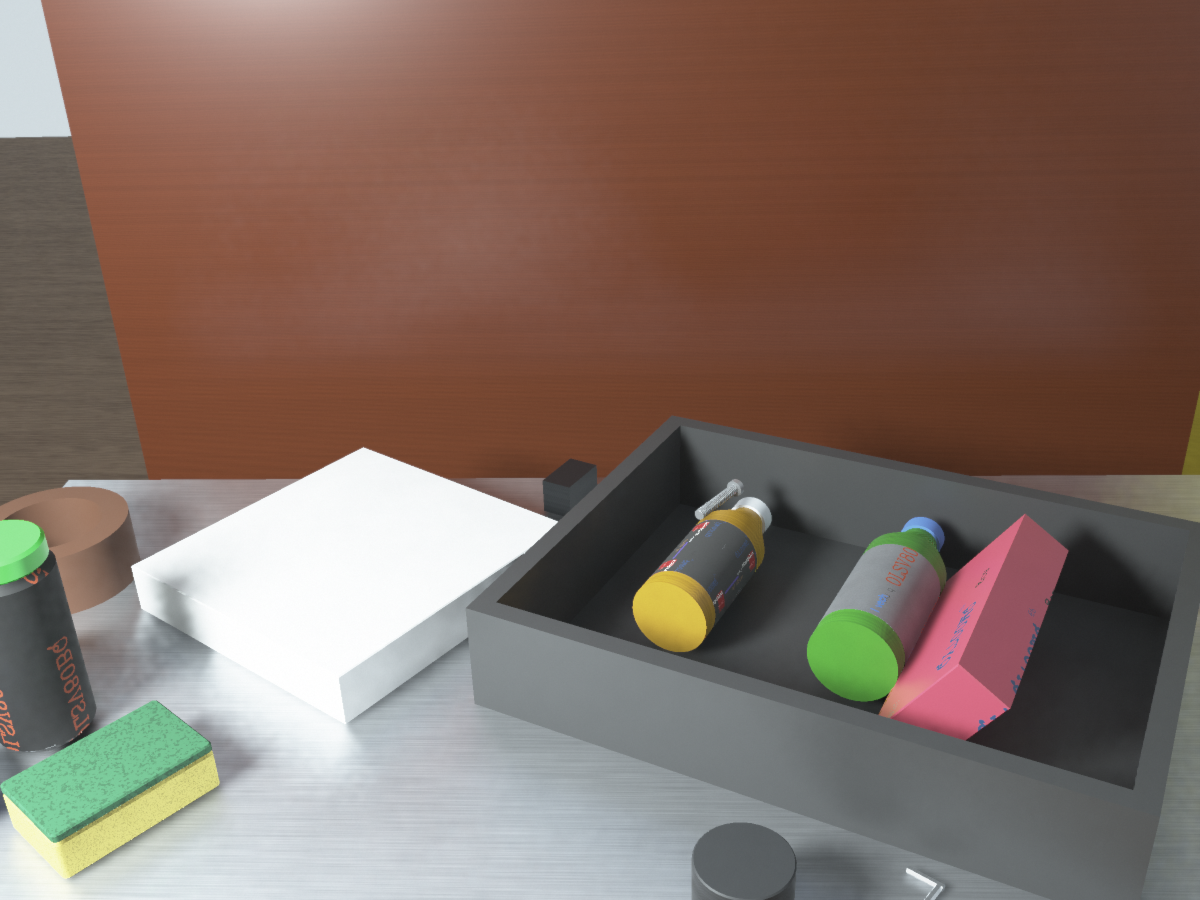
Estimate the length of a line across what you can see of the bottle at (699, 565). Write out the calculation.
Actual size ≈ 5.2 cm
Edge pixels: (676, 547), (737, 594)
Size in pixels = √((737 − 676)² + (594 − 547)²) = 77 px
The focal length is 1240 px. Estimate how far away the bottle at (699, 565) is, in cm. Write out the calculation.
Depth = focal length × actual size ÷ size in pixels = 1240 × 5.2 ÷ 77 = 83.7 cm
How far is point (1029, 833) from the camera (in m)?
0.64
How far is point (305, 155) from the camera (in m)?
1.12
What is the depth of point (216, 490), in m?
1.06
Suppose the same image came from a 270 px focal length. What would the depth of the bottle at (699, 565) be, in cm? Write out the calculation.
Depth = focal length × actual size ÷ size in pixels = 270 × 5.2 ÷ 77 = 18.2 cm
